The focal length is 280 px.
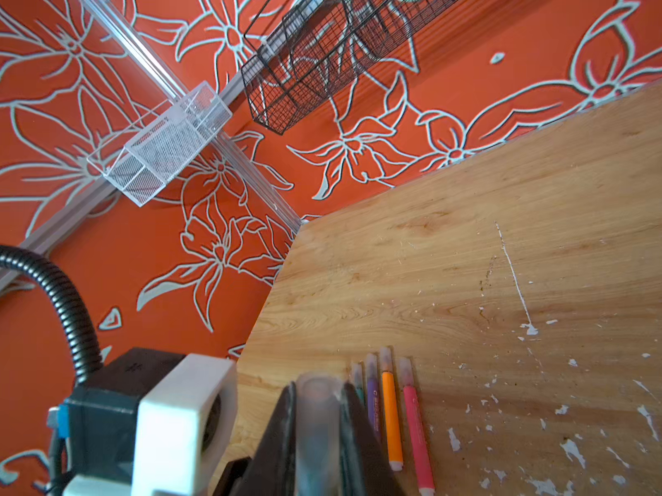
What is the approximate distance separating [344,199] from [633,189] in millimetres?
562

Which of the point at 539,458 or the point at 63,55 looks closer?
the point at 539,458

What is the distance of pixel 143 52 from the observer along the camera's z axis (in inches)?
24.80

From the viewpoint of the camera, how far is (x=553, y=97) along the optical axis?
0.497 meters

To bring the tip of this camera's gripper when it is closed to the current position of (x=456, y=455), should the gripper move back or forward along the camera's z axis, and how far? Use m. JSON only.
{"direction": "forward", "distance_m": 0.197}

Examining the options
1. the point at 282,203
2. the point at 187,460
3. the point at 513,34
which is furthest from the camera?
the point at 282,203

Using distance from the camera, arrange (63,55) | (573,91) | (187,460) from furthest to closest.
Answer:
(63,55) → (573,91) → (187,460)

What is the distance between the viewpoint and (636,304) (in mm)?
282

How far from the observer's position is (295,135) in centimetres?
70.2

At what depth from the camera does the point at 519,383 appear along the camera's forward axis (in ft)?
0.981

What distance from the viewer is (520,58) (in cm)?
47.2

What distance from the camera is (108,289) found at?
516mm

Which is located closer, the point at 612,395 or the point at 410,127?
the point at 612,395

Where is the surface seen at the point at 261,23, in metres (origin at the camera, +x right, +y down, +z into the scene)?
(-0.137, -0.413, 0.527)

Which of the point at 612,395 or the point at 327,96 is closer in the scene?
the point at 612,395

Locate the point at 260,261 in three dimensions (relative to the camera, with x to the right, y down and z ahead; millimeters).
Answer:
(-207, 37, 802)

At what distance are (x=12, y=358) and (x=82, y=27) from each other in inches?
24.69

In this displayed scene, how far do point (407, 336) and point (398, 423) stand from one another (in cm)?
10.8

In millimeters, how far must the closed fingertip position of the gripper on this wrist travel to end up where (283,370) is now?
467

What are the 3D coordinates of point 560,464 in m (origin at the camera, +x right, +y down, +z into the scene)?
(0.192, 0.170, 0.248)

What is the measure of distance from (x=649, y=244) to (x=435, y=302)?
0.740 feet

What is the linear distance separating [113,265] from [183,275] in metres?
0.133

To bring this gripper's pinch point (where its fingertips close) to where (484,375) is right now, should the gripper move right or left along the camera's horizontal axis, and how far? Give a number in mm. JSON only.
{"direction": "right", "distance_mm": 175}

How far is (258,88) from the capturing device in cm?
61.4

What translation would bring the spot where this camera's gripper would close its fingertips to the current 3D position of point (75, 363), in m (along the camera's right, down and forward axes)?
(-0.104, -0.002, 0.019)

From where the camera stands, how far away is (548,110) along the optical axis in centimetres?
51.1

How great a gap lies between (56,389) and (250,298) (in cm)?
39.7
